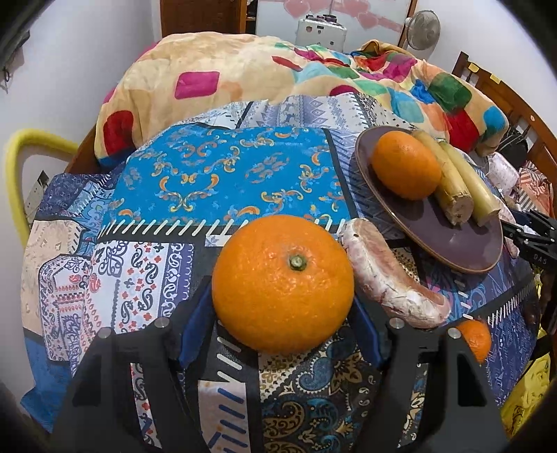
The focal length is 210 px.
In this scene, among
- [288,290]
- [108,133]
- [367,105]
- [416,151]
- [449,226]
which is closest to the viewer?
[288,290]

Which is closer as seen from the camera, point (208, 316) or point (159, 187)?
point (208, 316)

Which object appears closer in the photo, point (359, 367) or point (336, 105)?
point (359, 367)

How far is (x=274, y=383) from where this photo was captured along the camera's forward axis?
92mm

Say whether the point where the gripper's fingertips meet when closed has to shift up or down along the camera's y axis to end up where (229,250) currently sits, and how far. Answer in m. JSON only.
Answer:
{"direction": "up", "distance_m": 0.024}

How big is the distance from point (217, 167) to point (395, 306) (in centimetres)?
16.6

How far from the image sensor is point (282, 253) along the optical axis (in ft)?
0.274

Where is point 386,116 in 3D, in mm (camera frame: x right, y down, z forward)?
(221, -222, 358)

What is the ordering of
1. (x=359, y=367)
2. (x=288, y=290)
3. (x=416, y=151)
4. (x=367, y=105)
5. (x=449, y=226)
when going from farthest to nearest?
1. (x=367, y=105)
2. (x=449, y=226)
3. (x=416, y=151)
4. (x=359, y=367)
5. (x=288, y=290)

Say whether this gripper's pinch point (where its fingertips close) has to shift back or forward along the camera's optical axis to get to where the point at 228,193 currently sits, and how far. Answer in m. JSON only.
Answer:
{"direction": "forward", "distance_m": 0.028}

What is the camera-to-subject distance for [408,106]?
429 millimetres

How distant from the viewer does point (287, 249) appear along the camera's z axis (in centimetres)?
8.5

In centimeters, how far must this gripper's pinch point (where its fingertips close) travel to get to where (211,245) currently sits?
4.9

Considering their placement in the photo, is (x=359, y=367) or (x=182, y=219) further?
(x=182, y=219)

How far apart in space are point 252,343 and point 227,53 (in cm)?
63.3

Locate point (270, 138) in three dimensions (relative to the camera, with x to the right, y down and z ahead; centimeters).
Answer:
(-0.8, -8.3, 19.4)

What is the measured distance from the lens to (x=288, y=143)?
7.64 inches

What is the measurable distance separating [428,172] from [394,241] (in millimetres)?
61

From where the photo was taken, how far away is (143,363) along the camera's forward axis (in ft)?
0.157

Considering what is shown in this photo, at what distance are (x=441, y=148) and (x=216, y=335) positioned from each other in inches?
10.21

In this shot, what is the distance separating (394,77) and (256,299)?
931 mm

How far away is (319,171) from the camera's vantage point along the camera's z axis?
18.1 cm

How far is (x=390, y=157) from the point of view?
0.451 ft

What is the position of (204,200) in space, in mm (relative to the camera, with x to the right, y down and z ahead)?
(-56, -18, 154)

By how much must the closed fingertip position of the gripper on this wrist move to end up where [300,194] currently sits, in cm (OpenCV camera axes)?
(1.7, -5.8, 3.4)

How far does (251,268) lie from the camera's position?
8.1cm

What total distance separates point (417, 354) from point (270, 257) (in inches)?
2.66
